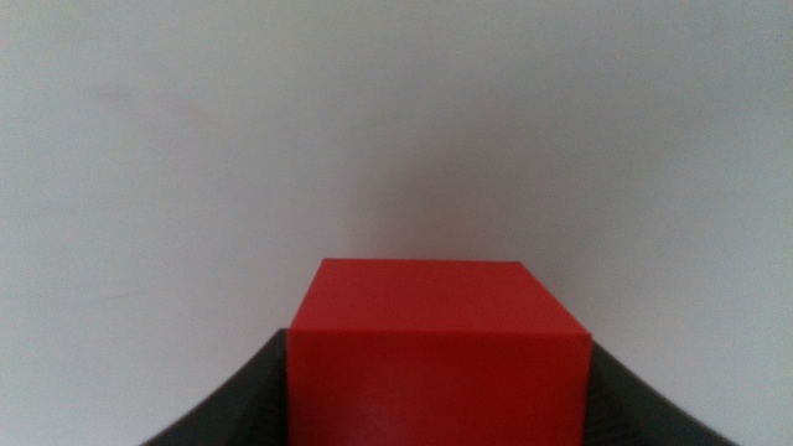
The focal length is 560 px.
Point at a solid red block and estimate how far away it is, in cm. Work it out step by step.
Pixel: (439, 348)
Endpoints: (288, 352), (590, 352)
Size in the image = 590 - 288 = 302 px
Real size ≈ 5.2 cm
Depth = focal length · real size / size in the image = 560 · 5.2 / 302 = 9.6 cm
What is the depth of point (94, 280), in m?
0.155
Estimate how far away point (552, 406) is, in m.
0.096
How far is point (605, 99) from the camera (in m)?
0.142
